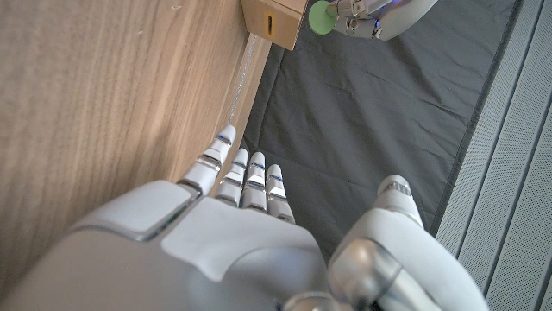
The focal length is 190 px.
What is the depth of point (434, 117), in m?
0.729
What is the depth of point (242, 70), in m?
0.411
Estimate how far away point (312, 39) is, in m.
0.687
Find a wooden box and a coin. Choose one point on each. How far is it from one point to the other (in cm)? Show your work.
Wooden box: pixel (272, 20), depth ≈ 29.0 cm
Coin: pixel (321, 14), depth ≈ 30.0 cm
Offset in the image plane ≈ 7.8 cm
Depth offset = 30.0 - 29.0 = 1.0 cm
Straight-line distance = √(offset in the image plane² + depth offset²) = √(7.8² + 1.0²) = 7.9 cm
